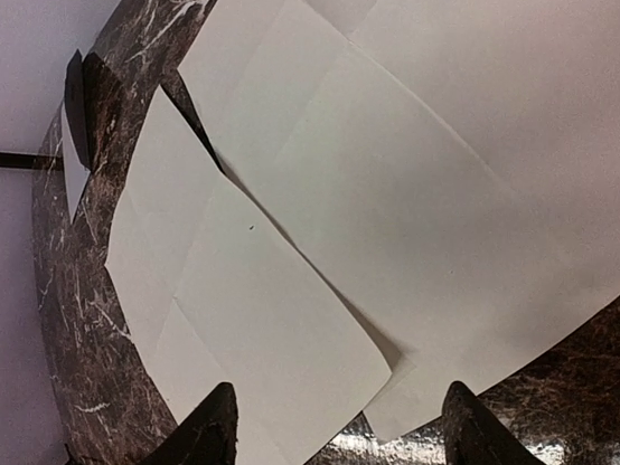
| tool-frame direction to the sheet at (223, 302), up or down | down |
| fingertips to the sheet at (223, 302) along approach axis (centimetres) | 9.5 |
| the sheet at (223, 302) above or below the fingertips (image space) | above |
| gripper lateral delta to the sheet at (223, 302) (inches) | left 2.5 |
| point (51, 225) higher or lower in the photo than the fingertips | higher |
